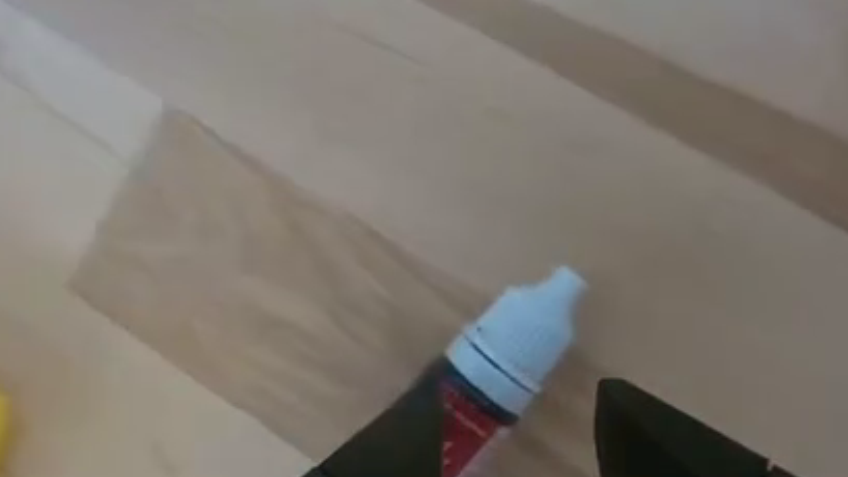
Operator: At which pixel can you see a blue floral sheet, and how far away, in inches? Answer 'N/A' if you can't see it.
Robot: N/A
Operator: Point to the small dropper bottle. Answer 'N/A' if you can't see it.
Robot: (x=498, y=368)
